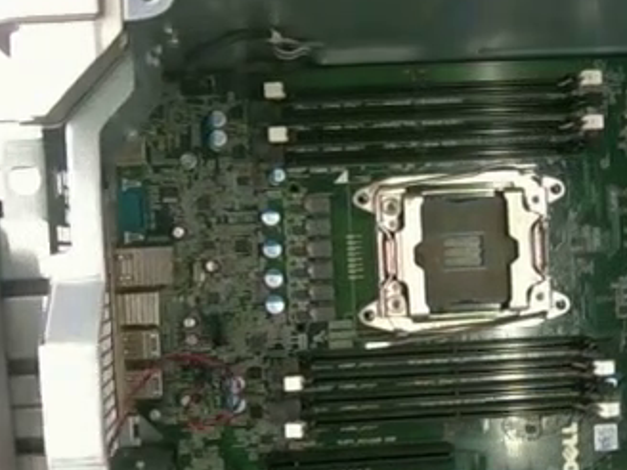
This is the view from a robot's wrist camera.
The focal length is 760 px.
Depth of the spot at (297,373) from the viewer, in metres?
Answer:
0.341 metres
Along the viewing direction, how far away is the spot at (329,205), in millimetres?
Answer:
361 millimetres
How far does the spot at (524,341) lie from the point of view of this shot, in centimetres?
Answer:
36.8 centimetres
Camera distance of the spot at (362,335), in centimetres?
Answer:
36.2 centimetres
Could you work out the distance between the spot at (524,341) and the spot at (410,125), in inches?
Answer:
4.6 inches
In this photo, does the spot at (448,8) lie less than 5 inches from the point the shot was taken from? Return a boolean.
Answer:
False
